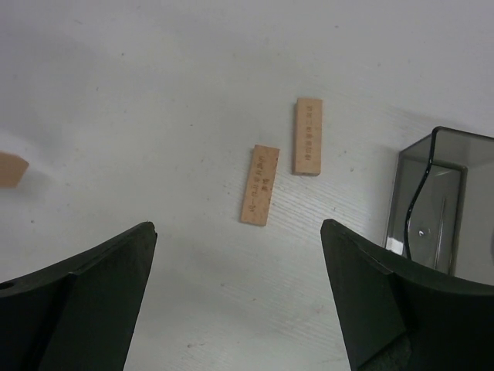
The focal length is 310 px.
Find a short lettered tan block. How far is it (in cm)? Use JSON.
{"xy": [309, 108], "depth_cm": 29.8}
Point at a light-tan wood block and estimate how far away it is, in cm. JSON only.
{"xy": [263, 165], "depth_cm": 29.0}
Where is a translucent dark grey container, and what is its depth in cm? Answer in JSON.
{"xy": [441, 216], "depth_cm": 29.6}
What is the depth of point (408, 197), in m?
0.277
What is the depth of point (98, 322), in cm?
9.3
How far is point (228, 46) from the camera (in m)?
0.321
